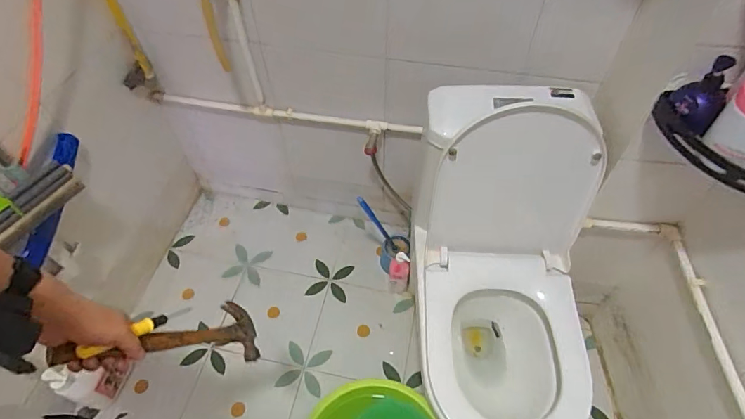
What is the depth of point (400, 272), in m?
1.34
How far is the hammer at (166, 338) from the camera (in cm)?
59.7
